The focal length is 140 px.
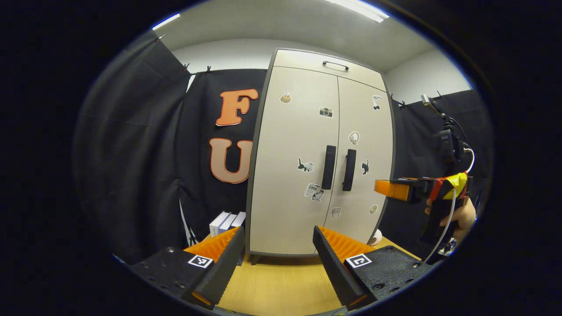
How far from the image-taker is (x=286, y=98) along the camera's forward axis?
435mm

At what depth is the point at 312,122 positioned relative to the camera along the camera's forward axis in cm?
43.5

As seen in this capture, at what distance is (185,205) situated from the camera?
85.0cm

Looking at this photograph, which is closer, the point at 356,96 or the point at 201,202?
the point at 356,96

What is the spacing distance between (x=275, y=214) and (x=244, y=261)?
0.367 metres

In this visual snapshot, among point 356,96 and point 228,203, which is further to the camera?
point 228,203

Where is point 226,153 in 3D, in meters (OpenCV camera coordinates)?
(-0.357, -0.049, 0.887)

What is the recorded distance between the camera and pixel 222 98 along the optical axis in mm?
881

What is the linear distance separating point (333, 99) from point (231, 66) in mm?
1035

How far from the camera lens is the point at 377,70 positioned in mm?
440

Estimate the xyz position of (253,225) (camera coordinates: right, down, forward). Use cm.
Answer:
(-9.4, 25.8, 43.7)

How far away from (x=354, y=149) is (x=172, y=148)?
103.8 cm

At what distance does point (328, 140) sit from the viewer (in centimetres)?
43.5

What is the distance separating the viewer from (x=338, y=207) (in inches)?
17.14

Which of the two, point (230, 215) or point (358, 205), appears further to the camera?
point (230, 215)

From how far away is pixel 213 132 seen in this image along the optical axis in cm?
88.5

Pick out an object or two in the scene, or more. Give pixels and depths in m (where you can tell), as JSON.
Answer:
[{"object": "beige double-door shoe cabinet", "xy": [303, 131], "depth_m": 0.435}, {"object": "wooden table", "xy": [276, 285]}]

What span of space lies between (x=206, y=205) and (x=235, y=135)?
63.4 centimetres
